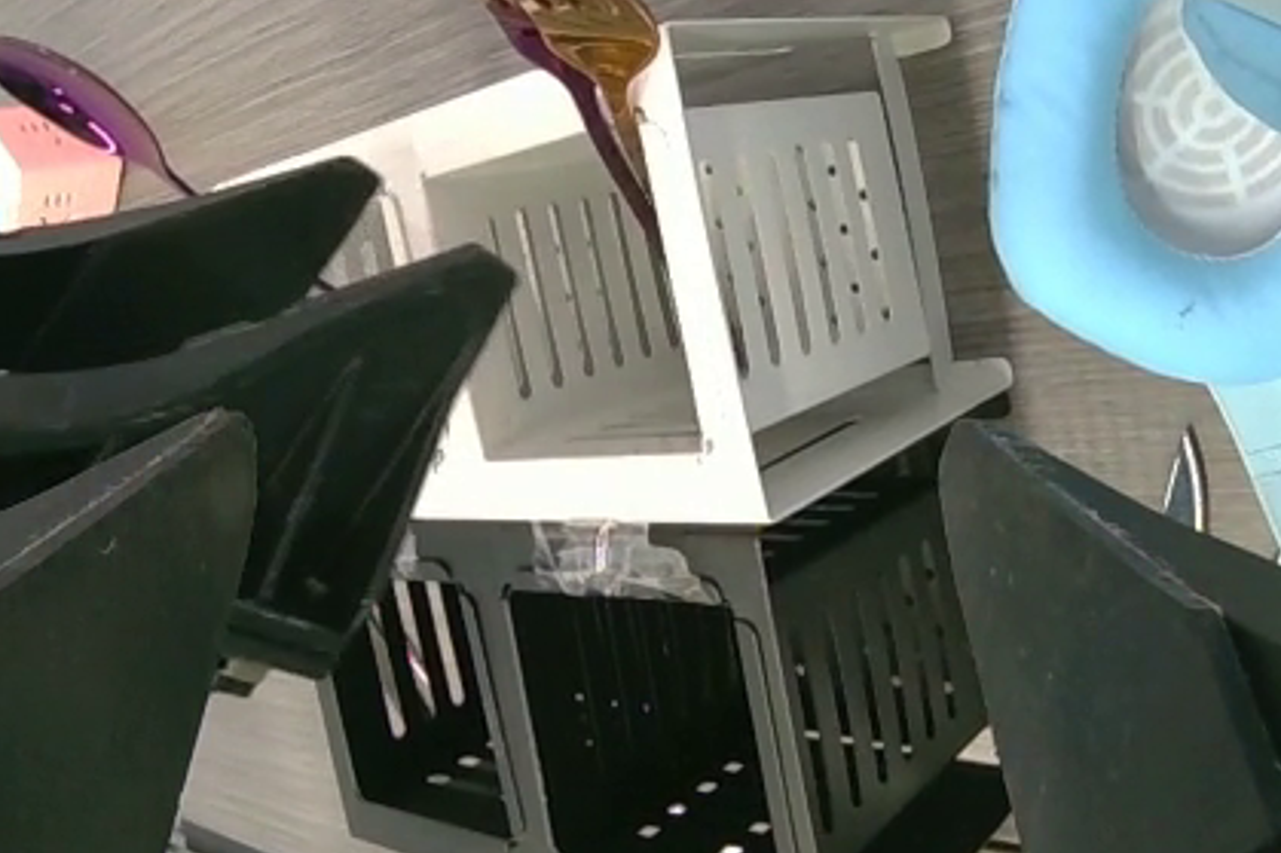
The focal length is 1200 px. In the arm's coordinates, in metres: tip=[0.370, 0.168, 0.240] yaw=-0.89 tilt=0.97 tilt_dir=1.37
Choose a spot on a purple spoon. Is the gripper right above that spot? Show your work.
Purple spoon: pixel (53, 87)
Spot straight below the gripper: (1082, 292)
Error right in the image ≈ -0.239 m
Error up in the image ≈ 0.042 m
Image right, in the arm's axes = (cos(yaw), sin(yaw)) = (cos(-0.89), sin(-0.89)) = (0.629, -0.777)
Image up, in the arm's axes = (-sin(yaw), cos(yaw)) = (0.777, 0.629)
Move = error right × image right + error up × image up = -0.239 × (0.629, -0.777) + 0.042 × (0.777, 0.629) = (-0.118, 0.212) m
New position = tip + move = (0.370, 0.168) + (-0.118, 0.212) = (0.252, 0.380) m
Length of the move = √((-0.118)² + 0.212²) = 0.243 m
Lined up (within 0.02 m)? 0.243 ≥ 0.02, so no
